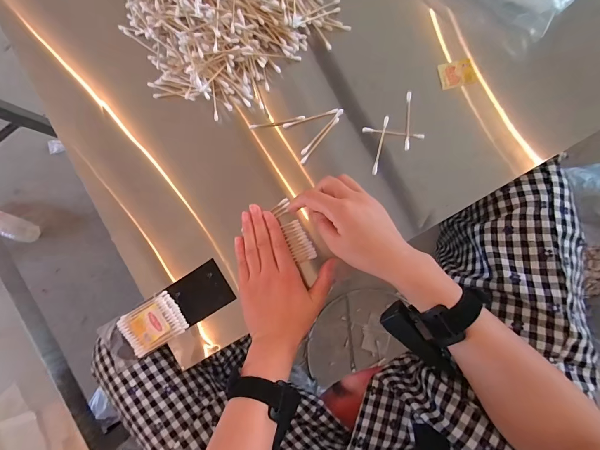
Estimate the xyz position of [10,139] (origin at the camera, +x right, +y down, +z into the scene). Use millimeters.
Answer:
(-920, -272, 979)

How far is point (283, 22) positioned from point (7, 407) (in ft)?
2.16

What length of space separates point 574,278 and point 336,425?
1.092 ft

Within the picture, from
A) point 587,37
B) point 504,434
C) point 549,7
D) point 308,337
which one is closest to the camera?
point 504,434

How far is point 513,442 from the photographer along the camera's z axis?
0.28 metres

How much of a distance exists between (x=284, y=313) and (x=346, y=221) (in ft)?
0.43

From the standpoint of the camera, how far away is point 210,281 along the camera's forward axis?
39.6cm

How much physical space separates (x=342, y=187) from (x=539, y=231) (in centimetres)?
22.1

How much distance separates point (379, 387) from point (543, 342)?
7.29 inches

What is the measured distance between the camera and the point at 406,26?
419 millimetres

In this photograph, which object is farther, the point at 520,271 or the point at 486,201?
the point at 486,201

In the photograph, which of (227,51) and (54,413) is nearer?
(227,51)

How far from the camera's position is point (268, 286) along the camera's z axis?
0.36 metres

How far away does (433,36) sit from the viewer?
39.7 cm

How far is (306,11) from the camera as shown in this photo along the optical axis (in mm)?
376

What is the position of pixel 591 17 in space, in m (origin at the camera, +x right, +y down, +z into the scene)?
(0.338, -0.240, 0.358)

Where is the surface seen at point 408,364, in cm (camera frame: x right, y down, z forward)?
(14.0, 18.0, 39.8)

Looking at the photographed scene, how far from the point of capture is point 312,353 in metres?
0.88

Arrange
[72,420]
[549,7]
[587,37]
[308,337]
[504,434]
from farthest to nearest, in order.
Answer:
[308,337] > [72,420] > [587,37] > [549,7] > [504,434]

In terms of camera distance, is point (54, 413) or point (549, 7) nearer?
point (549, 7)

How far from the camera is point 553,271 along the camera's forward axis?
324 mm

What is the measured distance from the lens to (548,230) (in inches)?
13.22

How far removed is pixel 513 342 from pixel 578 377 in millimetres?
100
